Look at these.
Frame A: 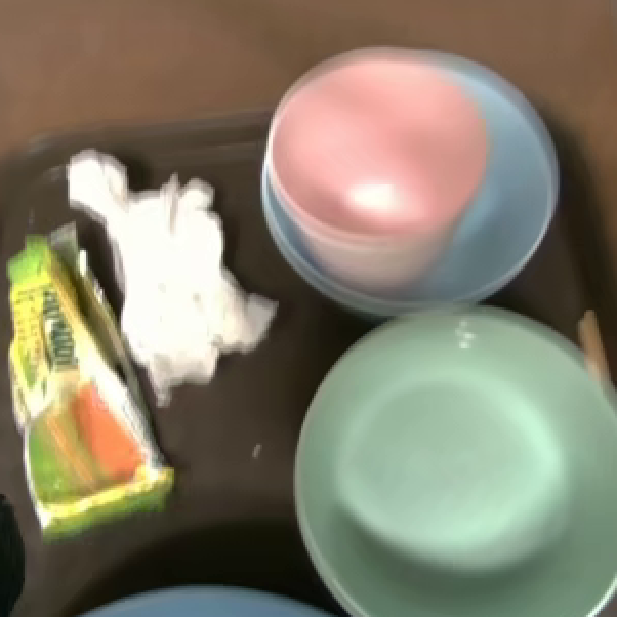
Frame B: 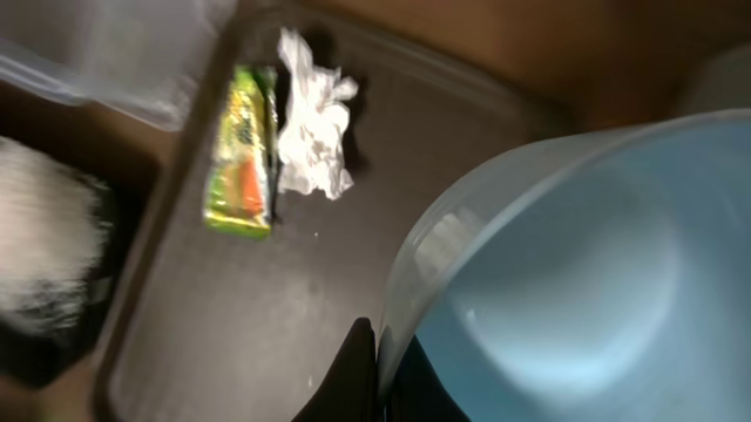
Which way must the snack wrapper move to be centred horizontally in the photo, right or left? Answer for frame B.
right
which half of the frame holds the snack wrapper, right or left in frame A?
left
